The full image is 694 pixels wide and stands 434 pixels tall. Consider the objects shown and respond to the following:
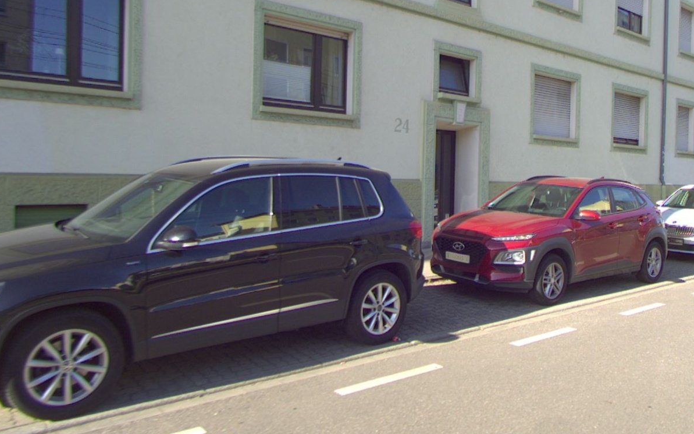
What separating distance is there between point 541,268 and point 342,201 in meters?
2.93

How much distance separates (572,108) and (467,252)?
28.5 feet

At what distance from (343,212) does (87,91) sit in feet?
14.4

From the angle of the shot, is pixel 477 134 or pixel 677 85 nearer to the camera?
pixel 477 134

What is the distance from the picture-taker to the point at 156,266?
13.8 ft

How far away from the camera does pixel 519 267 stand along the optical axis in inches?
270

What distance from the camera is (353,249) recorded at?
5.23 metres

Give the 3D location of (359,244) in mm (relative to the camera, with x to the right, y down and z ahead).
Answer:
(126, 236, 5264)

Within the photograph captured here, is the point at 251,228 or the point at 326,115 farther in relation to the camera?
the point at 326,115

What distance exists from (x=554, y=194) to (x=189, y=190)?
5.19 meters

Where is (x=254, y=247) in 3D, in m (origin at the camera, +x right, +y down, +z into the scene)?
(-0.71, 0.23, 4.59)

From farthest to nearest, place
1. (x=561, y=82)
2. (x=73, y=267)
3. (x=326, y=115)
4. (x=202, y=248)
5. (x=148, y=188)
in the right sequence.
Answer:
1. (x=561, y=82)
2. (x=326, y=115)
3. (x=148, y=188)
4. (x=202, y=248)
5. (x=73, y=267)

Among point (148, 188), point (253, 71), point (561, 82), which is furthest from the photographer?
point (561, 82)

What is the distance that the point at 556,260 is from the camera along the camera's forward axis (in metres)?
7.02

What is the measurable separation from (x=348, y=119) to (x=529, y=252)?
4.46 m

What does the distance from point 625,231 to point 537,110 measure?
621cm

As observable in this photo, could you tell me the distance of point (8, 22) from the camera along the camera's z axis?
1184 centimetres

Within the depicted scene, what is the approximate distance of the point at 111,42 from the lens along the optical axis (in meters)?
8.45

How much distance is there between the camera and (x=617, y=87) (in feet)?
50.1

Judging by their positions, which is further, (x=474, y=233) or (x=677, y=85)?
(x=677, y=85)

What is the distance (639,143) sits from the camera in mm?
15772

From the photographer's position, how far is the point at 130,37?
8.04 m

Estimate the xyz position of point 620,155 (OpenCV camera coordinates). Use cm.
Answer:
(762, -161, 1536)
